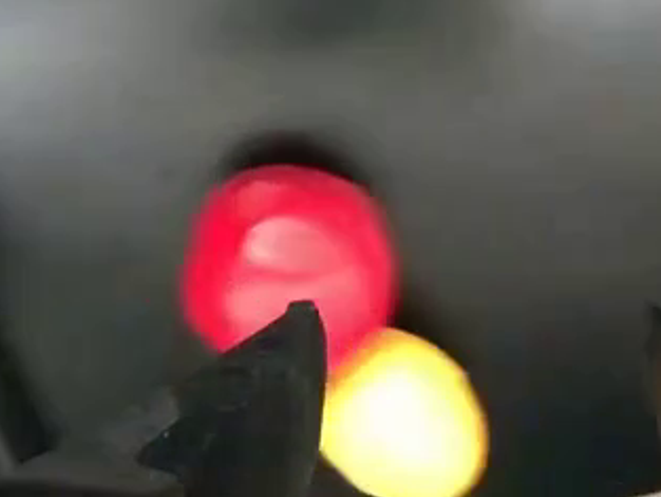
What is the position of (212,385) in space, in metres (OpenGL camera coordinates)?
(-0.013, -0.015, -0.079)

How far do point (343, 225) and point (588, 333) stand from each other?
137 millimetres

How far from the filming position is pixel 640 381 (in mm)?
298

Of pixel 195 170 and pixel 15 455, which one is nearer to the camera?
pixel 195 170

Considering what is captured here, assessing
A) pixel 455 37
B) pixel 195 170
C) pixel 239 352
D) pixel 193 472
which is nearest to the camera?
pixel 193 472

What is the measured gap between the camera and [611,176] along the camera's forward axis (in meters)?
0.25

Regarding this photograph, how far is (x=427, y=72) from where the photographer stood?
0.23 metres

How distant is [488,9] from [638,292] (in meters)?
0.14

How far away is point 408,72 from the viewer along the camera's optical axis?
0.23 meters

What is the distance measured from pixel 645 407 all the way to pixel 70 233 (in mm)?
256

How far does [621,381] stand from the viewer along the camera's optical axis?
0.979ft

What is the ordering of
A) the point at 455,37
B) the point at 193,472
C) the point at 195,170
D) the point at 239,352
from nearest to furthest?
1. the point at 193,472
2. the point at 239,352
3. the point at 455,37
4. the point at 195,170

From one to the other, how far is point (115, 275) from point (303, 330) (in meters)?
0.20

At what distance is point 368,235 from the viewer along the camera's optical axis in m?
0.22

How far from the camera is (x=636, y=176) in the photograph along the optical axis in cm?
25.0

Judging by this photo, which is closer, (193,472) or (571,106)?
(193,472)

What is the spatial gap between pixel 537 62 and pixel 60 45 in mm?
160

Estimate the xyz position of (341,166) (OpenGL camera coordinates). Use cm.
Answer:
(0.4, 3.0, -25.1)

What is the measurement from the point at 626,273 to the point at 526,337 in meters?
0.05

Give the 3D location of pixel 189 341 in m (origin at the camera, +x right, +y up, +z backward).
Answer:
(-0.056, -0.037, -0.288)

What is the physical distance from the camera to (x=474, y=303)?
27.9 cm

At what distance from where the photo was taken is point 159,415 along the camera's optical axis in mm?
72

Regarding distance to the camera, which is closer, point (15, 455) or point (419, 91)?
point (419, 91)
